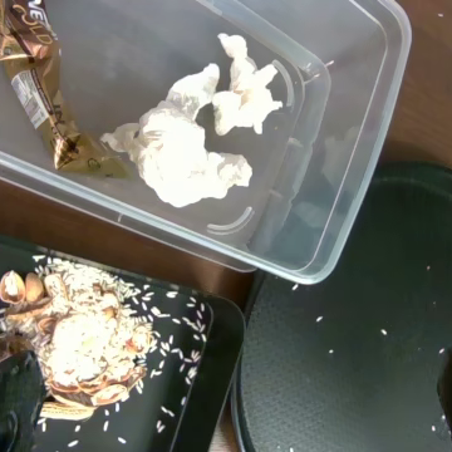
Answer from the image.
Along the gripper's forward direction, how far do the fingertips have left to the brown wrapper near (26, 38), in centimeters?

18.6 cm

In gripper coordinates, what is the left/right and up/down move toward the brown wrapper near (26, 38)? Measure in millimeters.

left by 125 mm and up by 67 mm

